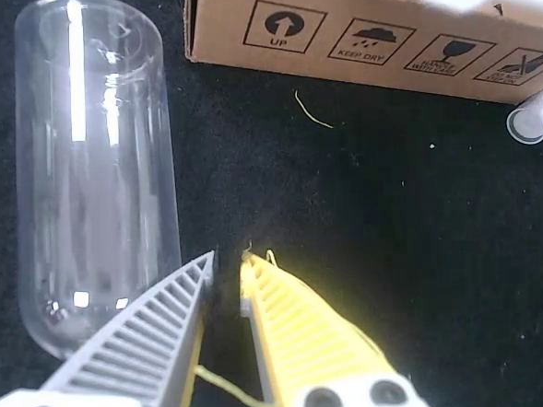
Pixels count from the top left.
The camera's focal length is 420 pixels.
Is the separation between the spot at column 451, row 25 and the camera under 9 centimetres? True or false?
false
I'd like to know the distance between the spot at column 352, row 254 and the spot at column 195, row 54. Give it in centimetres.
about 9.5 centimetres
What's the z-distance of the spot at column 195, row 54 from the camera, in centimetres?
about 15.5 centimetres
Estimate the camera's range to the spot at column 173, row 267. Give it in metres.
about 0.137 metres
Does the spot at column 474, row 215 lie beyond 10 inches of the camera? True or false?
false
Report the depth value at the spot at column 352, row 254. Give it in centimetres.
about 15.9 centimetres
